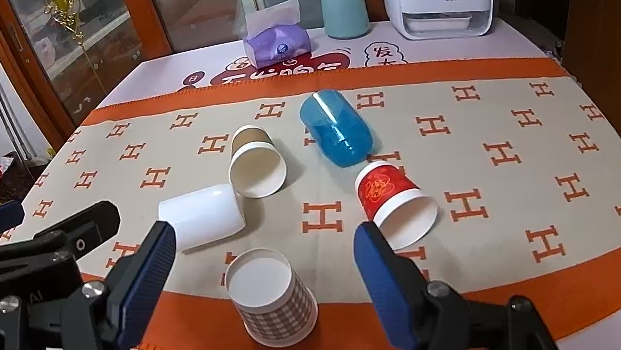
If I drag the red paper cup at pixel [398, 207] straight away from the purple tissue pack, which way does it move in the image, right or left? Right
Which one, the red paper cup at pixel [398, 207] or the purple tissue pack, is not the leftmost of the two? The red paper cup
Treating the picture as a map oriented with north at the top, which is further south: the purple tissue pack or the red paper cup at pixel [398, 207]? The red paper cup
